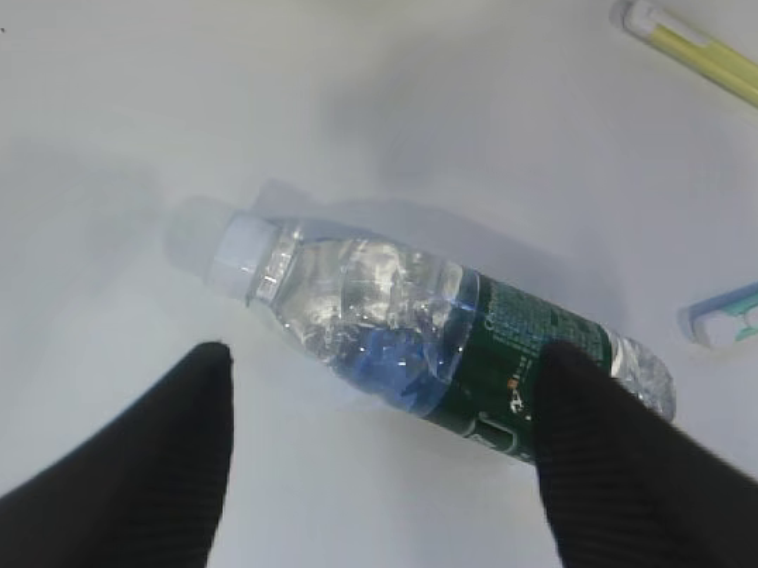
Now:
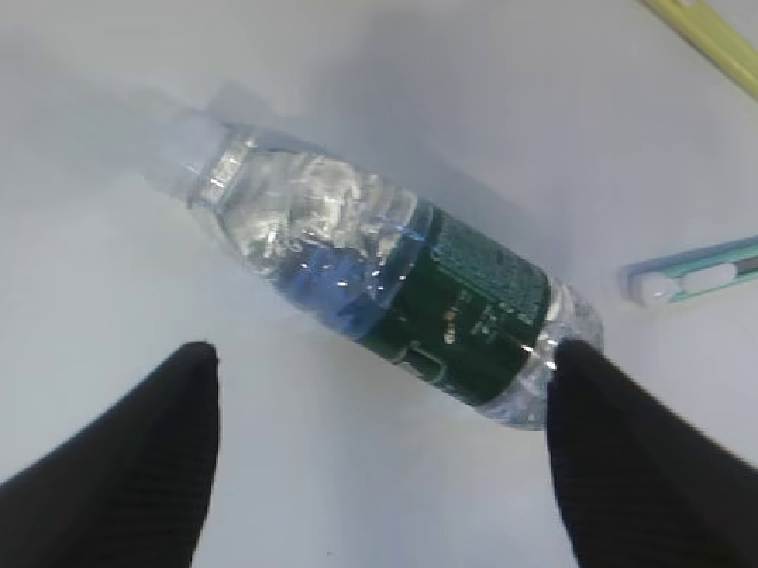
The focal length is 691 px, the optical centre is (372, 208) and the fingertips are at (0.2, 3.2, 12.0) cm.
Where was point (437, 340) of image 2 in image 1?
[504, 409]
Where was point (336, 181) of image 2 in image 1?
[383, 264]
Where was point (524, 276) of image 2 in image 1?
[582, 335]
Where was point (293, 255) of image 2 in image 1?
[351, 341]
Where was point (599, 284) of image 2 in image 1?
[660, 329]
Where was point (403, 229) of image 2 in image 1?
[453, 301]
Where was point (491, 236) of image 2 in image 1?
[542, 297]
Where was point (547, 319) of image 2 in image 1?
[611, 375]
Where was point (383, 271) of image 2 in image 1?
[440, 346]
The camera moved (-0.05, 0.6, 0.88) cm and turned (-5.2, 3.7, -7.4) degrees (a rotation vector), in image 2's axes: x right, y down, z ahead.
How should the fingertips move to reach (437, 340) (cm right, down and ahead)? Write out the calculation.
Same point in image 1: (504, 409)
Lens distortion: small, but the shift is too small to rely on once the turn is undone
Depth by eye ≈ 24.3 cm
Right of the camera = (x - centre x) · depth / focal length = (437 - 372) · 24.3 / 691 = 2.3 cm
Down from the camera = (y - centre y) · depth / focal length = (340 - 208) · 24.3 / 691 = 4.6 cm
From the fingertips = (right, down, depth) - fingertips = (2.3, 4.6, 24.3) - (0.2, 3.2, 12.0) = (2.1, 1.4, 12.3) cm
Between the fingers? no
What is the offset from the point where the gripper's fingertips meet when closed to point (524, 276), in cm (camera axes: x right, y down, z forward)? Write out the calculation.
Same point in image 1: (582, 335)
Lens distortion: small, but the shift is too small to rely on once the turn is undone
Depth by eye ≈ 25.5 cm
Right of the camera = (x - centre x) · depth / focal length = (524 - 372) · 25.5 / 691 = 5.6 cm
Down from the camera = (y - centre y) · depth / focal length = (276 - 208) · 25.5 / 691 = 2.5 cm
From the fingertips = (right, down, depth) - fingertips = (5.6, 2.5, 25.5) - (0.2, 3.2, 12.0) = (5.4, -0.7, 13.5) cm
Between the fingers? no
